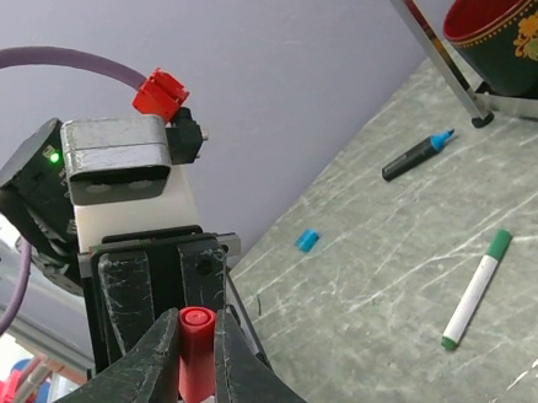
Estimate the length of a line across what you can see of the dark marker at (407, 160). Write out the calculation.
Physical span: about 9.6 cm
Edge pixels: (382, 175), (452, 134)
Span in pixels = sqrt((452 - 382)^2 + (175 - 134)^2) = 81 px
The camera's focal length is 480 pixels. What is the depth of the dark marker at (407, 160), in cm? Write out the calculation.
Depth = focal length * physical span / span in pixels = 480 * 9.6 / 81 = 56.9 cm
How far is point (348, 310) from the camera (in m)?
0.553
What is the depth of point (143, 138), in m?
0.192
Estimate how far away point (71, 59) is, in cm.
20.0
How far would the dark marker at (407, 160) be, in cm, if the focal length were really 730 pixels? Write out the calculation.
Depth = focal length * physical span / span in pixels = 730 * 9.6 / 81 = 86.5 cm
